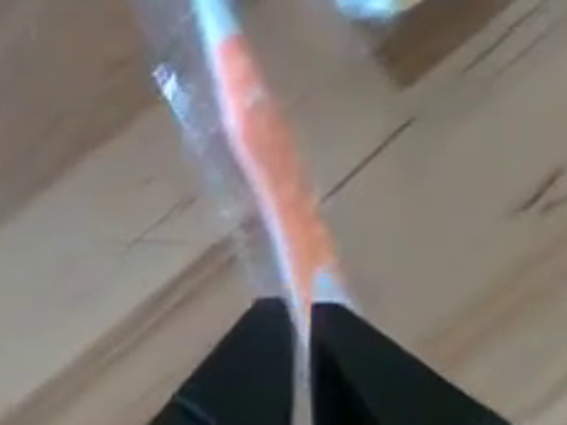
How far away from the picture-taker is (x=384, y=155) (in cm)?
17.5

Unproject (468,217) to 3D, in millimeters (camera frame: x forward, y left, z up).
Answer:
(182, -41, -1)

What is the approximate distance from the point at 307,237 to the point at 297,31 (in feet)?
0.144

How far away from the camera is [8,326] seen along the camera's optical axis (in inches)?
6.73

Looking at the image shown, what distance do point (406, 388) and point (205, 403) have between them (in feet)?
0.063

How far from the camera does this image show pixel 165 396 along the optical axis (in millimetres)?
181

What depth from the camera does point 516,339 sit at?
193mm

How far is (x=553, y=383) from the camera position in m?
0.198

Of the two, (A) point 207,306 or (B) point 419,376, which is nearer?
(B) point 419,376

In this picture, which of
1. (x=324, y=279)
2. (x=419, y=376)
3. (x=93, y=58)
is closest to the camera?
(x=419, y=376)

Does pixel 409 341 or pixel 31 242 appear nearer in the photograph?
pixel 31 242

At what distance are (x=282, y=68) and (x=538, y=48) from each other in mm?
55

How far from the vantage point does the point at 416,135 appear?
17.5 cm

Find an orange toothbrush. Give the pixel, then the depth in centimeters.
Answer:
[249, 147], 16.9 centimeters

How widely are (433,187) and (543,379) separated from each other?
0.056 meters

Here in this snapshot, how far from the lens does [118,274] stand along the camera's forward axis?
0.172 metres

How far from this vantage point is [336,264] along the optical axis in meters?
0.179

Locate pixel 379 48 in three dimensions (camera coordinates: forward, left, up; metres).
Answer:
(0.169, -0.019, 0.034)
